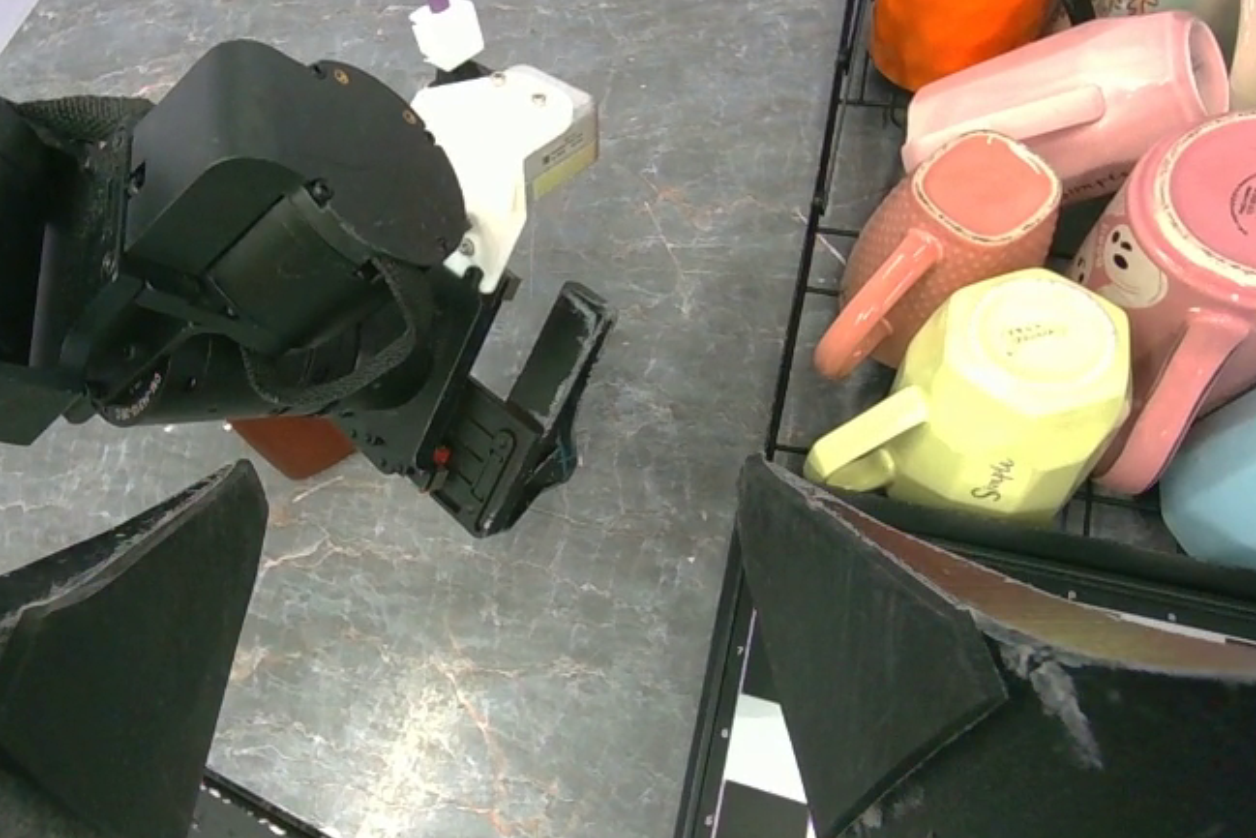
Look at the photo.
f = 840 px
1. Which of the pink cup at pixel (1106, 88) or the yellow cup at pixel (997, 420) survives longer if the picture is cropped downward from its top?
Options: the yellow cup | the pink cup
the yellow cup
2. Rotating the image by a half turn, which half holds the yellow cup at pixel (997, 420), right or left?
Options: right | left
left
